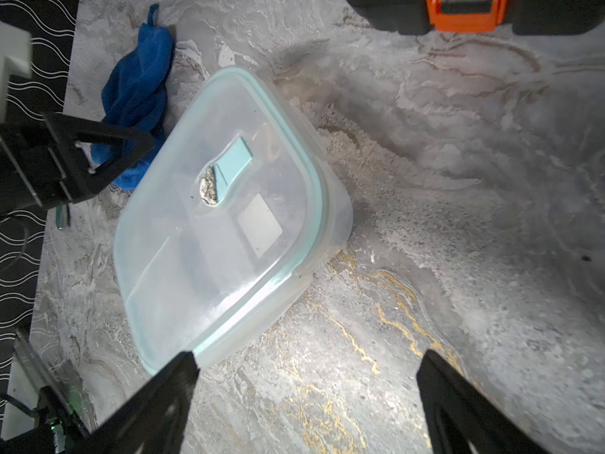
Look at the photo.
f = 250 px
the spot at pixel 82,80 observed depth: 45.6 centimeters.
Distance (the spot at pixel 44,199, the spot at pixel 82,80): 35.7 centimeters.
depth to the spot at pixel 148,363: 18.7 centimeters.
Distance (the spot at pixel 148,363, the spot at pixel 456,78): 27.5 centimeters.
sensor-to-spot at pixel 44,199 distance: 22.5 centimeters.
